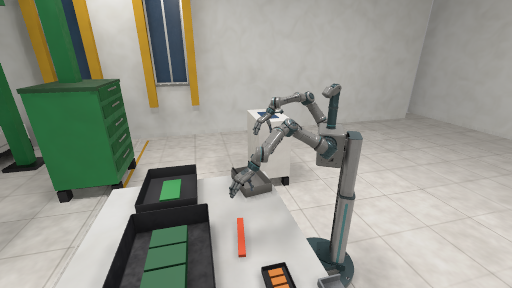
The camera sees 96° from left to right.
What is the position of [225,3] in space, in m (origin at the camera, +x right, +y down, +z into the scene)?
(-0.605, -2.787, 4.602)

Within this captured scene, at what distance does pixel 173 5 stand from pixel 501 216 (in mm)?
5815

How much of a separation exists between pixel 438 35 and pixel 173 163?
7.50 meters

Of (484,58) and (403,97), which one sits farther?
(403,97)

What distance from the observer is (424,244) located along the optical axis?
2254 millimetres

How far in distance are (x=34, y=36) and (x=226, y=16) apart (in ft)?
10.94

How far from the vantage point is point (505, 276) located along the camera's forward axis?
6.326 ft

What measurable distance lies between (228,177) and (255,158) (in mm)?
707

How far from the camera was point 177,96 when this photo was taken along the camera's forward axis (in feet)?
16.37

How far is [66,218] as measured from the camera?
262.0cm

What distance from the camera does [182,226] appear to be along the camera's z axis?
3.752 feet

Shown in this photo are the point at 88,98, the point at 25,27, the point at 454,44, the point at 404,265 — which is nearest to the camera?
the point at 404,265

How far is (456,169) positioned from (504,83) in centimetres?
305.9

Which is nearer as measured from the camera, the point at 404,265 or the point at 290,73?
the point at 404,265

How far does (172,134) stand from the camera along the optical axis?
524.8 cm

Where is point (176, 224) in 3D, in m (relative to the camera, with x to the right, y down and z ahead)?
(-0.427, 0.432, 1.245)

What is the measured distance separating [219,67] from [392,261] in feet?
14.61

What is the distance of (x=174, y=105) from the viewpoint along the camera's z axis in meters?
5.04

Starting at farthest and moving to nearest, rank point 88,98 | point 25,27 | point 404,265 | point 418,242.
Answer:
point 25,27
point 88,98
point 418,242
point 404,265

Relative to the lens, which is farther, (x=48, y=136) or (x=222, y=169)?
(x=222, y=169)

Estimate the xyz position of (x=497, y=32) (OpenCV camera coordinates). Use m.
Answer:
(5.265, -2.431, 5.058)

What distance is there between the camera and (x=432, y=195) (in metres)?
3.03

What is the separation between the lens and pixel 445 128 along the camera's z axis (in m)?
5.76
